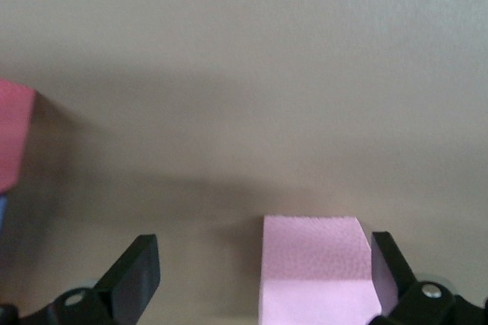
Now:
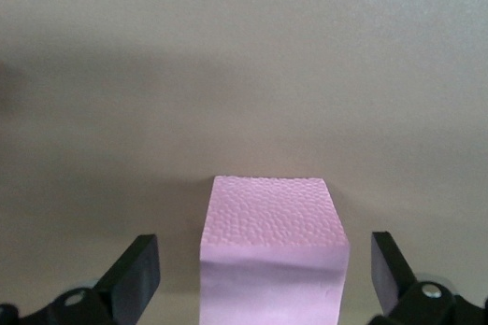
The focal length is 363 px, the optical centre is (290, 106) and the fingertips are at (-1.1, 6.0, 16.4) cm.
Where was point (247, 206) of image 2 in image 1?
[294, 243]
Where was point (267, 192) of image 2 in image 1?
[310, 231]
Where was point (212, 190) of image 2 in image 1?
[264, 230]
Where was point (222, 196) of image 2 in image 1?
[272, 235]
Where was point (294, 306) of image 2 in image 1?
out of view
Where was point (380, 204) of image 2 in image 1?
[404, 233]
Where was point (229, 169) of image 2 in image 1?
[274, 209]
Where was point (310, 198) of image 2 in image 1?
[347, 236]
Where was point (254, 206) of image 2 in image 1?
[300, 244]
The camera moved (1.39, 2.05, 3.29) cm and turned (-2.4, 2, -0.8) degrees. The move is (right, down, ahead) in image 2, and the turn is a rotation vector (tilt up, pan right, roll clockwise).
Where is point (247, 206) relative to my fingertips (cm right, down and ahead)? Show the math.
Same point in image 1: (294, 243)
Lens distortion: small
With the camera's turn undone = (294, 243) rotated by (2.4, -2, 0.8) degrees = (280, 226)
Disparity in x = 280 - 247 = 33 px
Pixels from centre = 280 - 290 = -10 px
Depth = (focal length × move right - pixels from centre × move ahead) / disparity = (363 × 1.39 - (-10) × 3.29) / 33 = (504.57 - (-32.9)) / 33 = 537.47 / 33 = 16.3 cm
Right of the camera = (x - centre x) × depth / focal length = (247 - 290) × 16.3 / 363 = -1.9 cm
Down from the camera = (y - centre y) × depth / focal length = (206 - 106) × 16.3 / 363 = 4.5 cm
Offset = (right, down, depth) - fingertips = (-1.9, 4.5, 16.3) - (-1.1, 6.0, 16.4) = (-0.8, -1.5, -0.1) cm
Between the fingers? maybe
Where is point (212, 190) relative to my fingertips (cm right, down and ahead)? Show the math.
Same point in image 1: (264, 230)
Lens distortion: small
With the camera's turn undone = (264, 230) rotated by (2.4, -2, 0.8) degrees = (250, 213)
Disparity in x = 250 - 212 = 38 px
Pixels from centre = 250 - 290 = -40 px
Depth = (focal length × move right - pixels from centre × move ahead) / disparity = (363 × 1.39 - (-40) × 3.29) / 38 = (504.57 - (-131.6)) / 38 = 636.17 / 38 = 16.7 cm
Right of the camera = (x - centre x) × depth / focal length = (212 - 290) × 16.7 / 363 = -3.6 cm
Down from the camera = (y - centre y) × depth / focal length = (190 - 106) × 16.7 / 363 = 3.9 cm
Offset = (right, down, depth) - fingertips = (-3.6, 3.9, 16.7) - (-1.1, 6.0, 16.4) = (-2.5, -2.1, 0.3) cm
Between the fingers? no
